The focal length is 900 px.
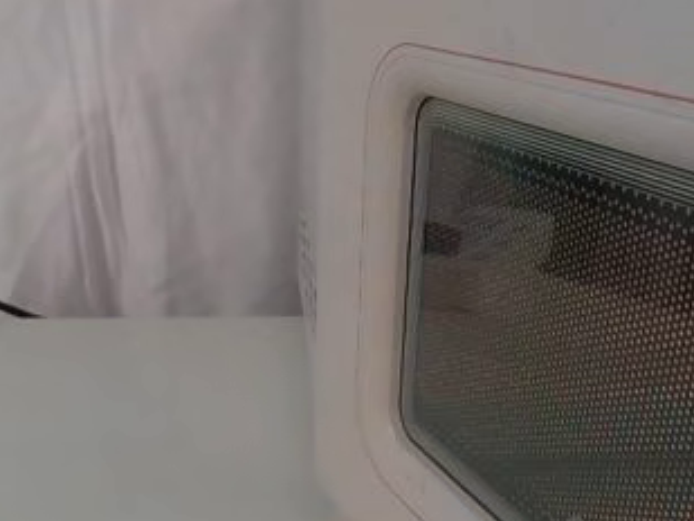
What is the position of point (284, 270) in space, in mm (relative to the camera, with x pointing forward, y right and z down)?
(705, -49, 9)

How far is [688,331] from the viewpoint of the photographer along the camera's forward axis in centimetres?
20.8

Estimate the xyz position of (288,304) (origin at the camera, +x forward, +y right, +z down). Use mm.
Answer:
(713, -46, 36)

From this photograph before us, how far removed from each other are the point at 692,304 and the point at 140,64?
0.512 metres

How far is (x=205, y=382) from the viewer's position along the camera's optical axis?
53.1 cm

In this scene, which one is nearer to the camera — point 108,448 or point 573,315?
point 573,315

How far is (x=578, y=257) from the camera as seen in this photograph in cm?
23.8

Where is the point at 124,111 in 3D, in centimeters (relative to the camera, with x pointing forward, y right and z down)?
(64.9, -15.9, -10.7)

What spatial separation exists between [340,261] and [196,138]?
13.58 inches

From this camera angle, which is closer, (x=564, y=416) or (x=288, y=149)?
(x=564, y=416)

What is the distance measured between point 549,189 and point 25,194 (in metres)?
0.506

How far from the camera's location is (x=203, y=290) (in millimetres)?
701

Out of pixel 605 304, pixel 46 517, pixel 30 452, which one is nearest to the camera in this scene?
pixel 605 304

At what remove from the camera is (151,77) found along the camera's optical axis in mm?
644

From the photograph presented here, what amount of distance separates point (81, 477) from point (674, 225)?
1.053ft

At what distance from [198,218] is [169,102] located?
8.9 cm

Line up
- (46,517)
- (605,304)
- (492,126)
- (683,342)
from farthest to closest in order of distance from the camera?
(46,517) → (492,126) → (605,304) → (683,342)

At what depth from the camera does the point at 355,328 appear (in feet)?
1.128

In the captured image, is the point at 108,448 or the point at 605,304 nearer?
the point at 605,304

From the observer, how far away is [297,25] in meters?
0.644

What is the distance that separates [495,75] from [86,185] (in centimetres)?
47.1

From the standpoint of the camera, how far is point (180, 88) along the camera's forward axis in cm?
64.9

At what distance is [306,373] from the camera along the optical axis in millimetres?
542
